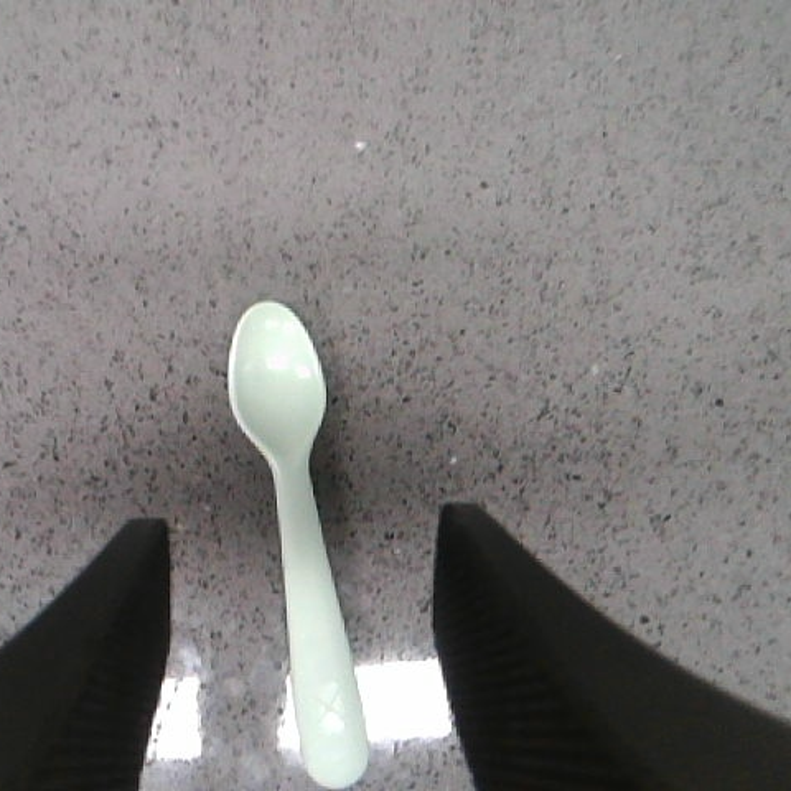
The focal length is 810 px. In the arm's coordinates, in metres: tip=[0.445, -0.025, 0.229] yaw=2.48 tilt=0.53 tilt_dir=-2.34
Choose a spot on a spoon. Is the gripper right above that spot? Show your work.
Spoon: pixel (276, 379)
Spot straight below the gripper: (260, 522)
Error right in the image: about 0.005 m
Error up in the image: about 0.048 m
Image right, in the arm's axes = (cos(yaw), sin(yaw)) = (cos(2.48), sin(2.48)) = (-0.789, 0.614)
Image up, in the arm's axes = (-sin(yaw), cos(yaw)) = (-0.614, -0.789)
Move = error right * image right + error up * image up = 0.005 * (-0.789, 0.614) + 0.048 * (-0.614, -0.789) = (-0.033, -0.035) m
Target = tip + move = (0.445, -0.025) + (-0.033, -0.035) = (0.412, -0.060) m
Length of the move = sqrt((-0.033)^2 + (-0.035)^2) = 0.048 m
Lined up (within 0.02 m)? 0.048 >= 0.02, so no
